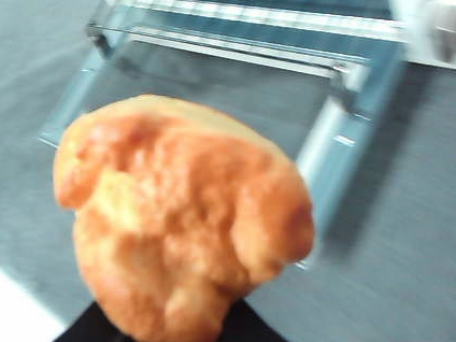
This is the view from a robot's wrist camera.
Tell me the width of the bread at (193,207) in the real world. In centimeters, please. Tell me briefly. The width across the bread at (193,207) works out to 4.5 cm.
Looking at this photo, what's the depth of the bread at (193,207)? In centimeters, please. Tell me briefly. The bread at (193,207) has a depth from the camera of 8.4 cm.
